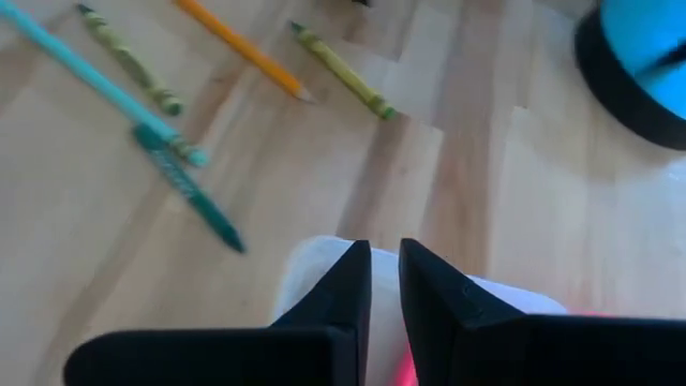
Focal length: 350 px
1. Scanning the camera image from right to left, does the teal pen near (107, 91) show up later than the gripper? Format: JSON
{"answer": "yes"}
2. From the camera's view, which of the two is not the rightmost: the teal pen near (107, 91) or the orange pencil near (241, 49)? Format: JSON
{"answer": "the teal pen"}
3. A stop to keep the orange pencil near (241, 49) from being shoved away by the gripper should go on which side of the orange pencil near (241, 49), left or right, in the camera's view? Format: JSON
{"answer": "left"}
